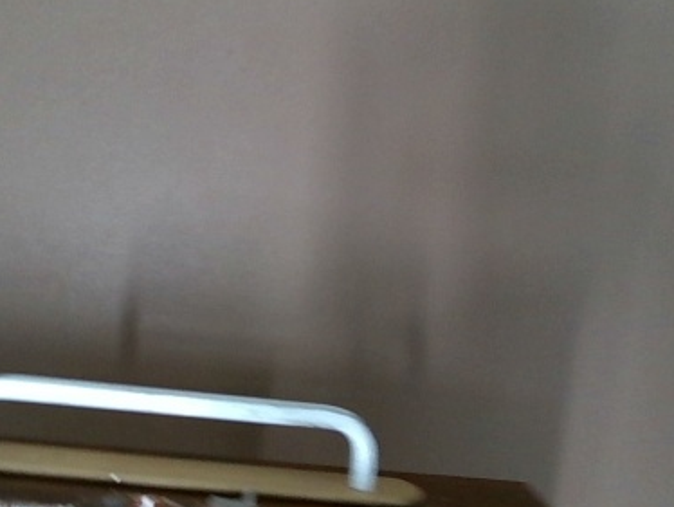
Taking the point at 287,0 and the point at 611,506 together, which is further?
the point at 611,506

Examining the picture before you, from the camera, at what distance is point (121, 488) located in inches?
9.93

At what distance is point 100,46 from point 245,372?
0.20 m

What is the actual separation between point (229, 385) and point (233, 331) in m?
0.03

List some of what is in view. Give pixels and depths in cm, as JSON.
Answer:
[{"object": "handle", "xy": [159, 406], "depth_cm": 27.6}]

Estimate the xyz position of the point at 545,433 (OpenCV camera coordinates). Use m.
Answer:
(0.126, 0.110, 0.425)

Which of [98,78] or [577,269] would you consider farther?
[577,269]

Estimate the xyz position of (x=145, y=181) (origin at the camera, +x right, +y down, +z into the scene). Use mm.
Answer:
(-110, -41, 398)

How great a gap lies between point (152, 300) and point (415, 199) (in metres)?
0.16

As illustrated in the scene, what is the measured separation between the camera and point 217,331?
0.41 m

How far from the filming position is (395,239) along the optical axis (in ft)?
1.34

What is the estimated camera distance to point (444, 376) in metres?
0.42

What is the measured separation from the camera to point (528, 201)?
413 millimetres

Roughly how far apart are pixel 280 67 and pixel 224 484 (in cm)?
23.6

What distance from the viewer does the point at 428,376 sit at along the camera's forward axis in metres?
0.42

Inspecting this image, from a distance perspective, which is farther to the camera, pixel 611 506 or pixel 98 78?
pixel 611 506

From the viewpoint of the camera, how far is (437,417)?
42.0 cm

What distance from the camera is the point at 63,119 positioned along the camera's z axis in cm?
39.2
